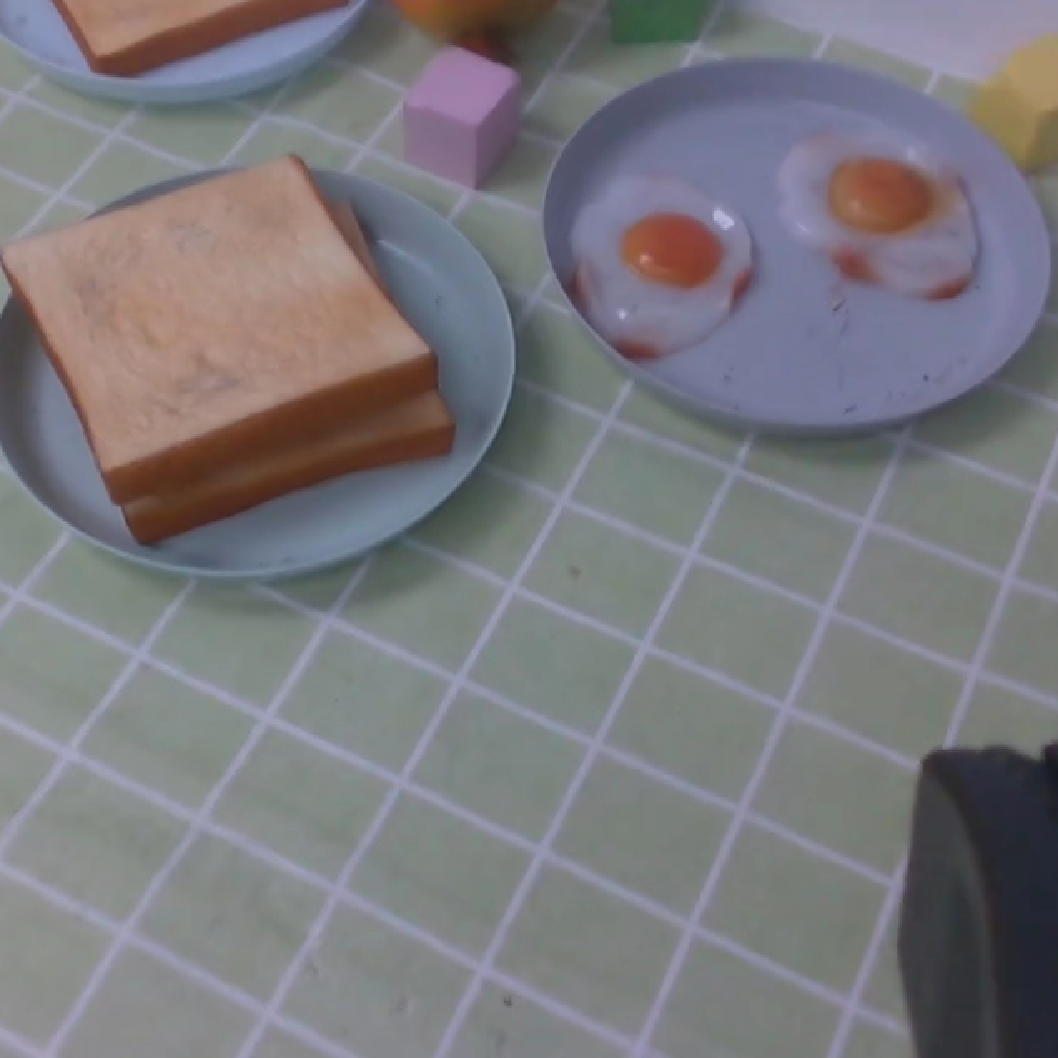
Q: Tell me the width of the lilac block @ [461, 107] in the real world. Report lengths in m. Leave out the unit.
A: 0.047
Q: What's the camera depth reading for the lilac block @ [461, 107] (m)? Leave out the unit.
A: 0.579
